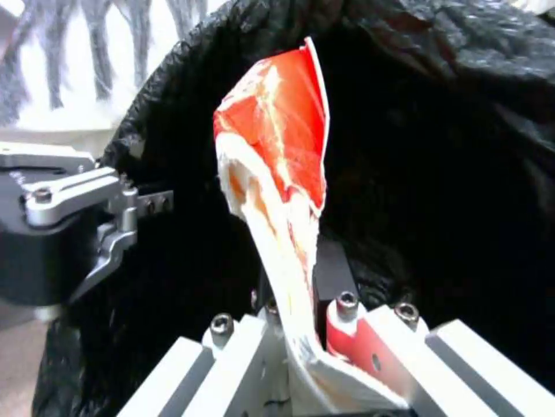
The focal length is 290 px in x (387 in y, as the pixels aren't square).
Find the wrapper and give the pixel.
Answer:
(277, 167)

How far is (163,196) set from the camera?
0.609ft

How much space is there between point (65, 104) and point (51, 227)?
0.31 metres

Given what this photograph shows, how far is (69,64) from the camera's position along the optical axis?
34.6 centimetres

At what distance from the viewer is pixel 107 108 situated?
1.285ft

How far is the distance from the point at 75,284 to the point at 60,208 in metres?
0.03

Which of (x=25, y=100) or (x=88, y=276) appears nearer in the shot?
(x=88, y=276)

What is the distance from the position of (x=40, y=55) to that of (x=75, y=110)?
0.06 meters

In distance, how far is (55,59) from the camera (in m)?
0.34

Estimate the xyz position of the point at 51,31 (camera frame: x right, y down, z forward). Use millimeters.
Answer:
(-264, -152, 331)

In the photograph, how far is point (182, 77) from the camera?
16.7cm

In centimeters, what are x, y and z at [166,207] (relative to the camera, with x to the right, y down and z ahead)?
(-7.3, 0.1, 18.9)

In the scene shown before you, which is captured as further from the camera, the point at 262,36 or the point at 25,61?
the point at 25,61

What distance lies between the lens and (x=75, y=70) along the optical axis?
351 millimetres

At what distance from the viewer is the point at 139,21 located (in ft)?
1.21

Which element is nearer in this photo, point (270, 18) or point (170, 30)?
point (270, 18)

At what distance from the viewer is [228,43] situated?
6.61 inches

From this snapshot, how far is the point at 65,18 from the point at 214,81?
28.5 cm
